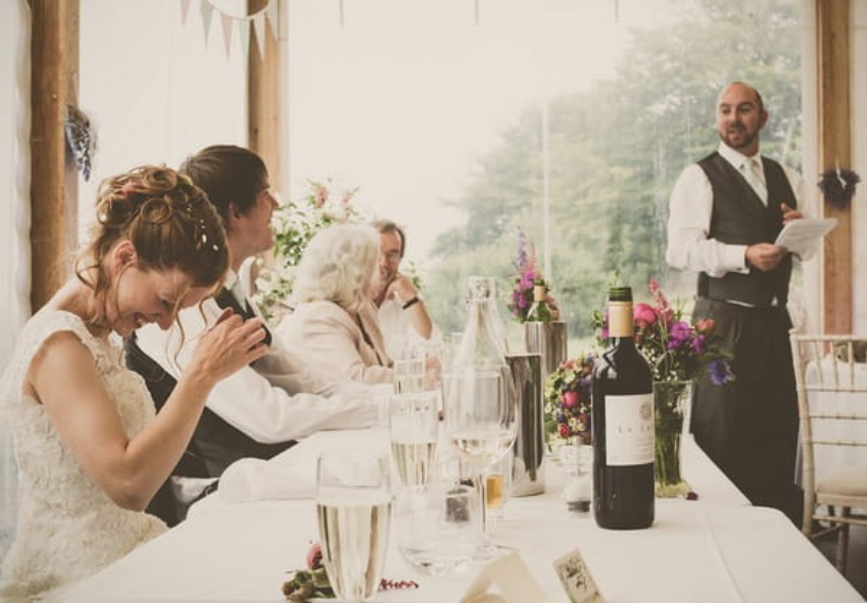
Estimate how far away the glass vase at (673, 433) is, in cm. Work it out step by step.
Endpoints: (670, 381), (674, 498)
Actual size ≈ 16.4 cm
Size in pixels = √((674 − 670)² + (498 − 381)²) = 117 px
Focal length ≈ 890 px
Depth = focal length × actual size ÷ size in pixels = 890 × 16.4 ÷ 117 = 124.8 cm
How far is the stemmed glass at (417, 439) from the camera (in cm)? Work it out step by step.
Endpoints: (414, 392), (411, 489)
Actual size ≈ 11.3 cm
Size in pixels = √((414 − 411)² + (489 − 392)²) = 97 px
Depth = focal length × actual size ÷ size in pixels = 890 × 11.3 ÷ 97 = 103.7 cm
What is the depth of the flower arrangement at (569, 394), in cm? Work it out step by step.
Endpoints: (572, 358), (568, 442)
Actual size ≈ 12.4 cm
Size in pixels = √((572 − 568)² + (442 − 358)²) = 84 px
Depth = focal length × actual size ÷ size in pixels = 890 × 12.4 ÷ 84 = 131.4 cm
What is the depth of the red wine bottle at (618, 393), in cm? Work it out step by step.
Endpoints: (621, 286), (624, 530)
Actual size ≈ 28.0 cm
Size in pixels = √((624 − 621)² + (530 − 286)²) = 244 px
Depth = focal length × actual size ÷ size in pixels = 890 × 28.0 ÷ 244 = 102.1 cm
